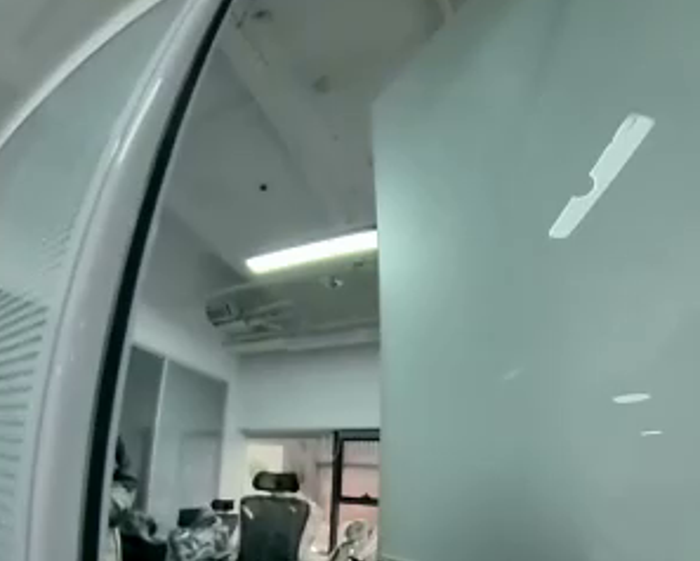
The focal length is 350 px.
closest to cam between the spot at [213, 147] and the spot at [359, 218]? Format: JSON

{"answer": "spot at [213, 147]"}

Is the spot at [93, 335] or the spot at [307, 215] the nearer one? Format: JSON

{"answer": "spot at [93, 335]"}

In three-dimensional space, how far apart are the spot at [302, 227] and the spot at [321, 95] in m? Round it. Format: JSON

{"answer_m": 1.2}

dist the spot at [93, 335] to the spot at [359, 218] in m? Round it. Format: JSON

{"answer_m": 2.9}

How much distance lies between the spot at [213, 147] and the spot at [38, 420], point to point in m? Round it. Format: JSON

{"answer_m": 2.6}

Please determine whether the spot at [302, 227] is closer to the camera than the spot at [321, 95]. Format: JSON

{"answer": false}

